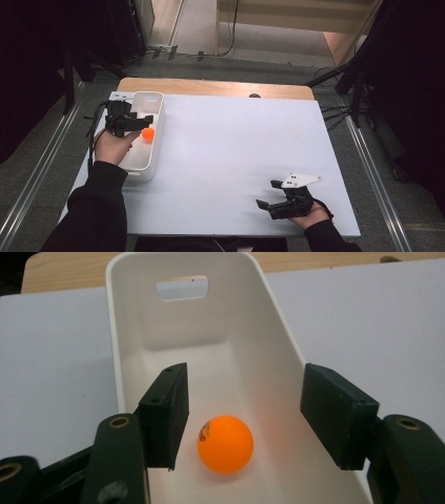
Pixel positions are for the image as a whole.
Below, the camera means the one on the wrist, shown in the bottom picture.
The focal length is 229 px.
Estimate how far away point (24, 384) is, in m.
0.206
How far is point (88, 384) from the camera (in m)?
0.212
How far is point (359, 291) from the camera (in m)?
0.314
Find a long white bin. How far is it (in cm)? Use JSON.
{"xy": [130, 315], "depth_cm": 18.0}
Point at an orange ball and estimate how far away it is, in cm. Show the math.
Position in the image: (226, 443)
Edges: (225, 416), (225, 473)
Apparent size = 473 - 416 = 57 px
True size ~ 4.2 cm
Depth = focal length * true size / apparent size = 229 * 4.2 / 57 = 16.9 cm
